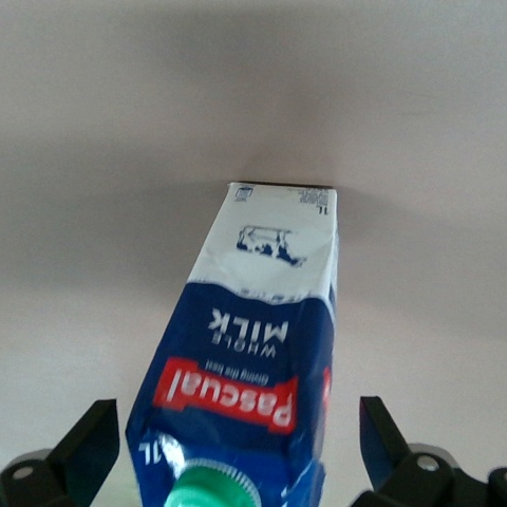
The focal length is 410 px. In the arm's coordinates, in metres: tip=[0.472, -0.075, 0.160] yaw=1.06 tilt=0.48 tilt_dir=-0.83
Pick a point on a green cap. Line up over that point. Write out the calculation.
Green cap: at (202, 486)
Spot straight below the gripper: (239, 403)
Gap right in the image: about -0.008 m
Gap up in the image: about -0.008 m
Image right, in the arm's axes = (cos(yaw), sin(yaw)) = (cos(1.06), sin(1.06)) = (0.489, 0.872)
Image up, in the arm's axes = (-sin(yaw), cos(yaw)) = (-0.872, 0.489)
Move = gap right * image right + gap up * image up = -0.008 * (0.489, 0.872) + (-0.008) * (-0.872, 0.489) = (0.003, -0.011) m
Target = tip + move = (0.472, -0.075) + (0.003, -0.011) = (0.475, -0.086) m
Distance to move = sqrt(0.003^2 + (-0.011)^2) = 0.011 m
Already lined up (within 0.02 m)? 0.011 < 0.02, so yes
